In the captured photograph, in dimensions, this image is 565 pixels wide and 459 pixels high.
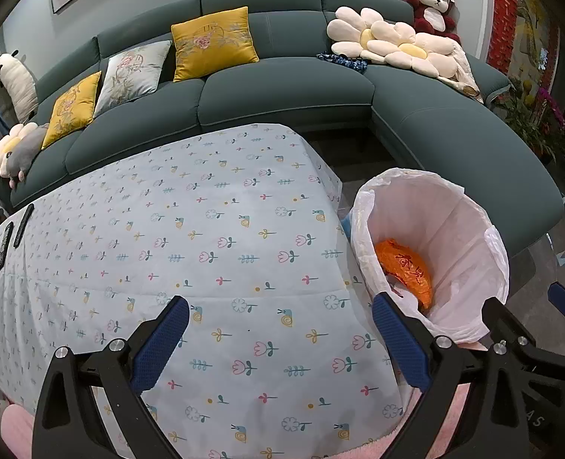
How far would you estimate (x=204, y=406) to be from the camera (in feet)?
0.56

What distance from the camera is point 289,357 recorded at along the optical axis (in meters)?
0.20

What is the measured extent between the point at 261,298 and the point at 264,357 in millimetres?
65

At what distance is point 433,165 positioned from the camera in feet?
1.72

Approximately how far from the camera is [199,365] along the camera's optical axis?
0.20m

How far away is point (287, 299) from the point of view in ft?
0.78

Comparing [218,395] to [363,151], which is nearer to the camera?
[218,395]

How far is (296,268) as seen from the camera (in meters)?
0.26

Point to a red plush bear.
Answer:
[431,8]

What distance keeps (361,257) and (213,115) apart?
2.458ft

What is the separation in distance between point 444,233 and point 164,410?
489 millimetres

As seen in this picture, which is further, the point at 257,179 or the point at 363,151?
the point at 363,151

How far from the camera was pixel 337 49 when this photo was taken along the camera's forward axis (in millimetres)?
940

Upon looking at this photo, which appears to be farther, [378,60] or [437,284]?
[378,60]

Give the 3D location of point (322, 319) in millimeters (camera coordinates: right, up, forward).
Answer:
(42, -92, 221)

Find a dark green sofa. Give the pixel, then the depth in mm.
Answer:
[278, 97], 739 mm

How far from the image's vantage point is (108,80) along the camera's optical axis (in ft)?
2.47

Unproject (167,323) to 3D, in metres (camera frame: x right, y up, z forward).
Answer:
(-0.050, -0.041, 0.085)

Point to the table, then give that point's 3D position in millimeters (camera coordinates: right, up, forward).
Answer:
[202, 229], at (-108, 0, 299)

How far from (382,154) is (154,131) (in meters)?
1.06
